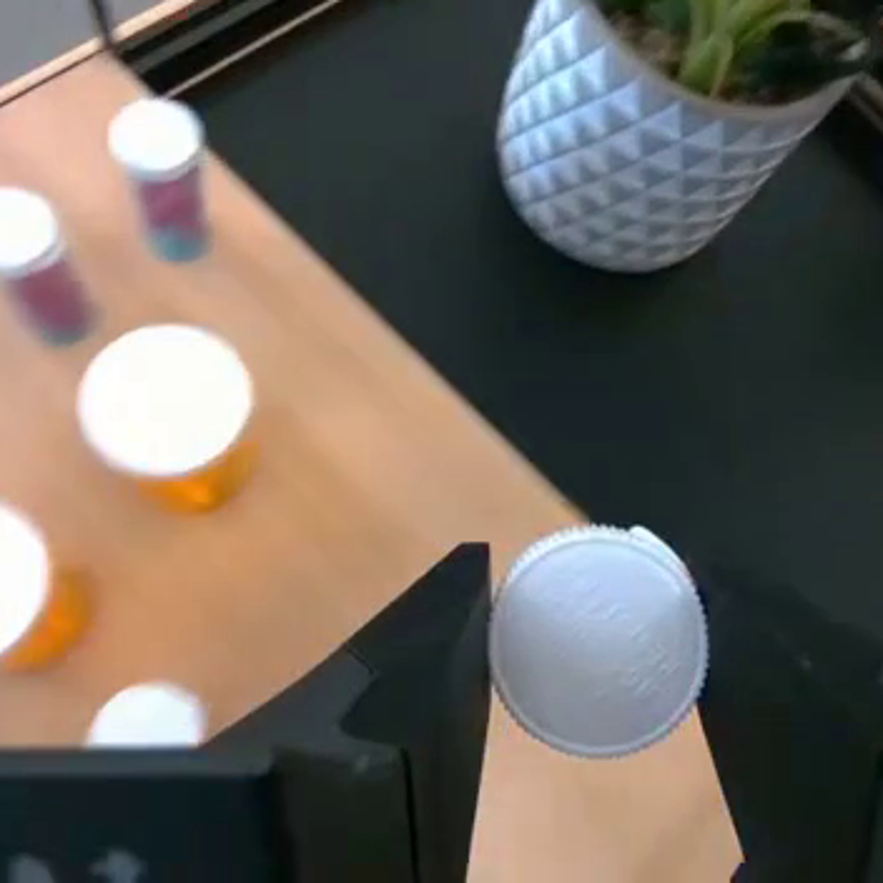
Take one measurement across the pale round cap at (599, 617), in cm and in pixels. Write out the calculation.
True size ≈ 2.6 cm
Edge pixels: (599, 525), (599, 758)
Apparent size = 758 − 525 = 233 px
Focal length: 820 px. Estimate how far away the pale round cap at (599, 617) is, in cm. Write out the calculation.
Distance from the camera = focal length × true size ÷ apparent size = 820 × 2.6 ÷ 233 = 9.2 cm
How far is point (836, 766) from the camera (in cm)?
6.5
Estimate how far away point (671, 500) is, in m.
0.387
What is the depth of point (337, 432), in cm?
30.9
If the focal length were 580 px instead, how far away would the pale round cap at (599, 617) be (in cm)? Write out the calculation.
Distance from the camera = focal length × true size ÷ apparent size = 580 × 2.6 ÷ 233 = 6.5 cm
